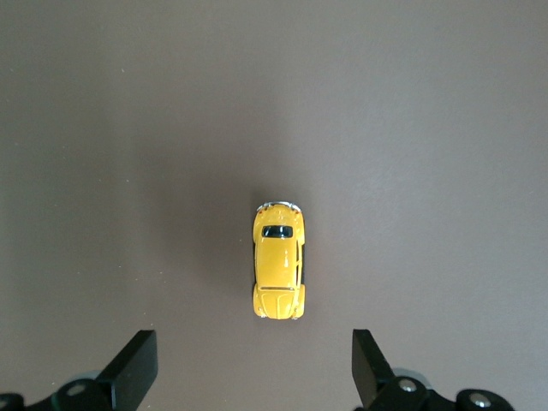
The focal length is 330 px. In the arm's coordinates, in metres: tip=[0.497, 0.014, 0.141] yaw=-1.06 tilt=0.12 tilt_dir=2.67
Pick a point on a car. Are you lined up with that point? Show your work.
Car: at (278, 262)
Where the gripper would land: (278, 263)
Error right in the image ~ 0.001 m
Error up in the image ~ 0.000 m
Image right, in the arm's axes = (cos(yaw), sin(yaw)) = (cos(-1.06), sin(-1.06)) = (0.489, -0.872)
Image up, in the arm's axes = (-sin(yaw), cos(yaw)) = (0.872, 0.489)
Move = error right * image right + error up * image up = 0.001 * (0.489, -0.872) + 0.000 * (0.872, 0.489) = (0.000, -0.001) m
Target = tip + move = (0.497, 0.014) + (0.000, -0.001) = (0.497, 0.013) m
Distance to move = sqrt(0.000**2 + (-0.001)**2) = 0.001 m
Lined up (within 0.02 m)? 0.001 < 0.02, so yes
